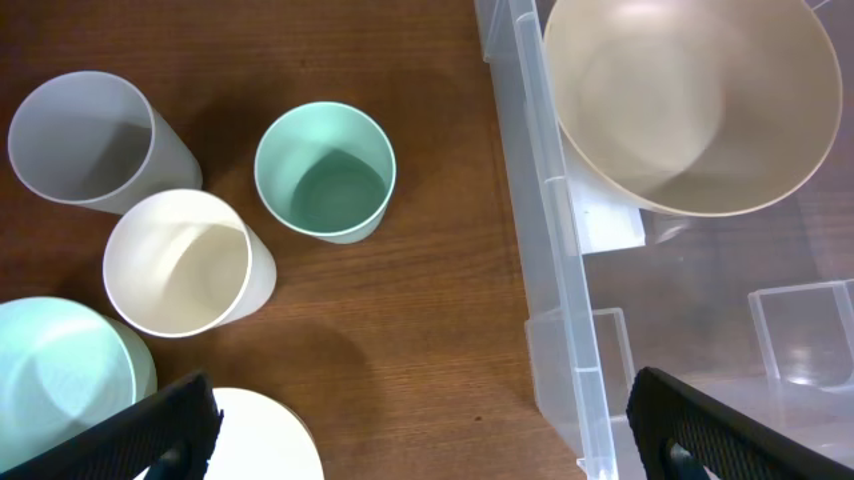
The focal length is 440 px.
Where, left or right, would the white cup at (188, 259) be in a left-right mirrored copy of the picture? Answer: right
If the green cup at (324, 158) tows the white cup at (188, 259) behind it, which way is the pair heading in the image, right or left? Answer: right
If you pan a magnifier downward starting at the photo's top edge, which of the green cup at (324, 158) or the white cup at (188, 259) does it pass over first? Answer: the green cup
